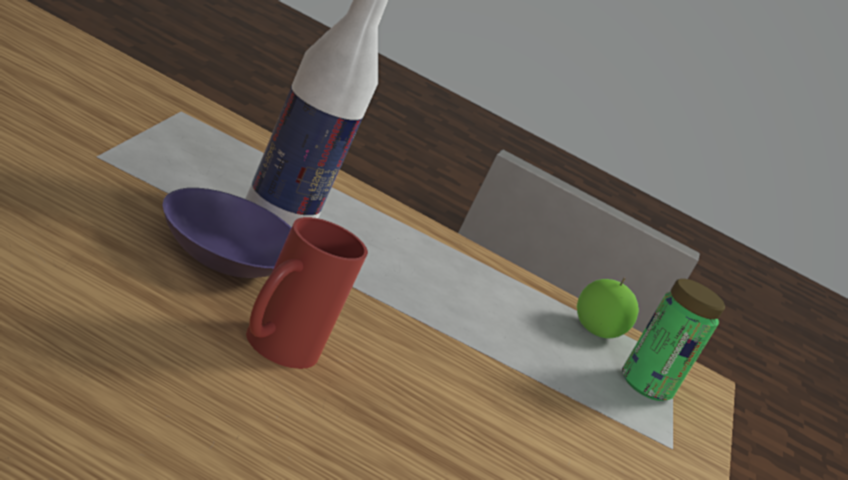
the bowl at pixel x=226, y=231 camera depth ... 115 cm.
nearest to cam (the jar at pixel x=673, y=340|the mug at pixel x=305, y=292) ... The mug.
the point at x=354, y=304 distance from lens ... 115 cm.
camera depth of the point at x=611, y=302 ... 130 cm.
deeper of the point at x=208, y=254 and the point at x=443, y=99 ... The point at x=443, y=99.
the bowl at pixel x=226, y=231 to the mug at pixel x=305, y=292 dist ... 22 cm.
distance camera to the point at x=351, y=78 ... 112 cm.
